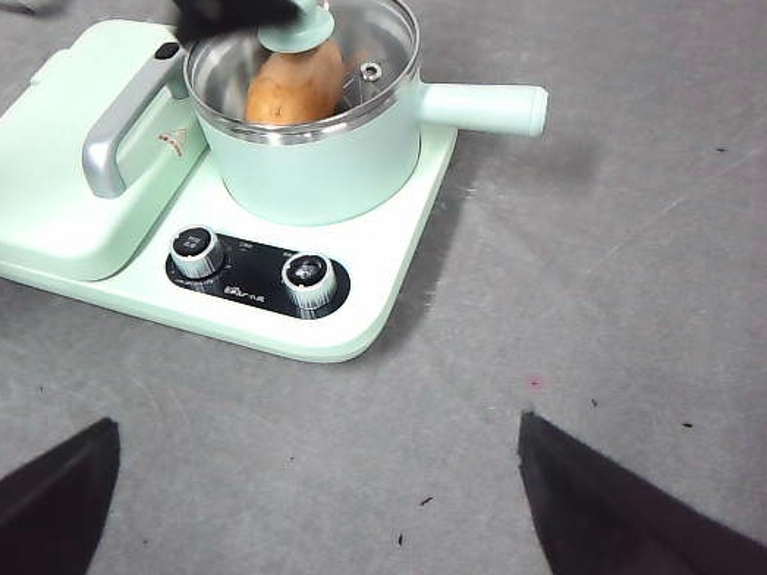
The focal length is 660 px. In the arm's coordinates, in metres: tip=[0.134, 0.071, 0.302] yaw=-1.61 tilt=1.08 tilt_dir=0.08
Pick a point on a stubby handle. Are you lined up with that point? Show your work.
Stubby handle: pixel (484, 107)
Where the gripper would land if lowered vertically: below the picture
Gap right in the picture: about 0.073 m
Gap up in the picture: about 0.301 m
Picture right, in the arm's axes = (cos(yaw), sin(yaw)) = (cos(-1.61), sin(-1.61)) = (-0.039, -0.999)
Picture up, in the arm's axes = (-sin(yaw), cos(yaw)) = (0.999, -0.039)
Move = gap right * picture right + gap up * picture up = 0.073 * (-0.039, -0.999) + 0.301 * (0.999, -0.039) = (0.298, -0.085) m
New position = tip + move = (0.134, 0.071) + (0.298, -0.085) = (0.432, -0.014) m
Distance to move = sqrt(0.298^2 + (-0.085)^2) = 0.310 m
Lined up (within 0.02 m)? 0.310 >= 0.02, so no
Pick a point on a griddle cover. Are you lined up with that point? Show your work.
Griddle cover: pixel (52, 172)
Where the gripper would land if lowered vertically: below the picture
Gap right in the picture: about -0.236 m
Gap up in the picture: about 0.315 m
Picture right, in the arm's axes = (cos(yaw), sin(yaw)) = (cos(-1.61), sin(-1.61)) = (-0.039, -0.999)
Picture up, in the arm's axes = (-sin(yaw), cos(yaw)) = (0.999, -0.039)
Move = gap right * picture right + gap up * picture up = -0.236 * (-0.039, -0.999) + 0.315 * (0.999, -0.039) = (0.324, 0.223) m
New position = tip + move = (0.134, 0.071) + (0.324, 0.223) = (0.458, 0.294) m
Distance to move = sqrt(0.324^2 + 0.223^2) = 0.393 m
Lined up (within 0.02 m)? 0.393 >= 0.02, so no
